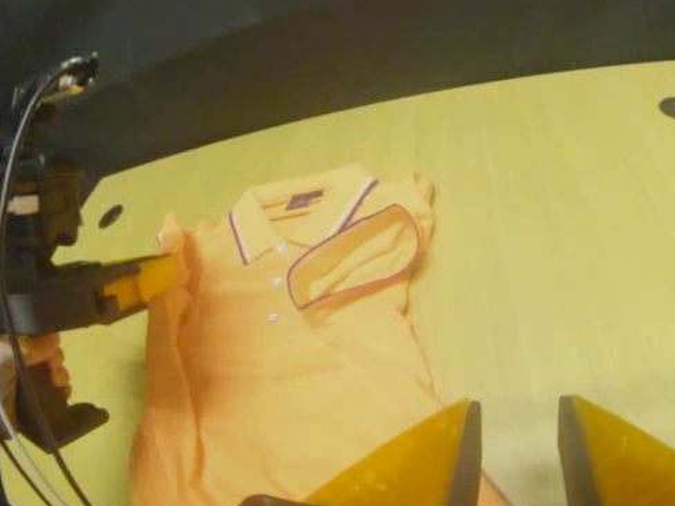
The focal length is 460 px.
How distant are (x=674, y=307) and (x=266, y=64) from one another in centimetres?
61.6

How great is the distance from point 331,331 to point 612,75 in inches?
20.61

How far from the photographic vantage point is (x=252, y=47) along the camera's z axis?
0.58 meters

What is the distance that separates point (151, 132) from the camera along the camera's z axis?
2.420ft

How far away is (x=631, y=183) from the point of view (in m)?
0.33

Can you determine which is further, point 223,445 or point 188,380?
point 188,380

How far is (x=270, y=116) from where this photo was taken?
676 mm

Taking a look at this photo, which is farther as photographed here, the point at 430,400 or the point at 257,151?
the point at 257,151

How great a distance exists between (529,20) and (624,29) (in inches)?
5.63

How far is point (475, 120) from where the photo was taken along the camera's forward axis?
500mm

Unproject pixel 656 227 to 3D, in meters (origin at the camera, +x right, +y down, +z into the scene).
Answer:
(0.252, -0.020, 0.286)

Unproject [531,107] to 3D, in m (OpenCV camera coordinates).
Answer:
(0.231, -0.207, 0.481)

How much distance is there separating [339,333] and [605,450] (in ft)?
0.84

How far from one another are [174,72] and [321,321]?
0.54 metres

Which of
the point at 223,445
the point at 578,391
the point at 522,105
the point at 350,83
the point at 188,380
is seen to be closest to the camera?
the point at 578,391

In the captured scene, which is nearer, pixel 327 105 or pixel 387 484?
pixel 387 484

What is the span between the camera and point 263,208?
1.665ft

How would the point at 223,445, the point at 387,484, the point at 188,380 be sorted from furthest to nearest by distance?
the point at 188,380 > the point at 223,445 > the point at 387,484

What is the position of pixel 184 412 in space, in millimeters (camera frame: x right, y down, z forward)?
(-142, 149, 341)

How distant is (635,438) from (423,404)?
0.603 feet

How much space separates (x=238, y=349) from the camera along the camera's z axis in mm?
372

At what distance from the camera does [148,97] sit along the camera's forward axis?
2.233ft

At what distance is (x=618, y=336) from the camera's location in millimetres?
243
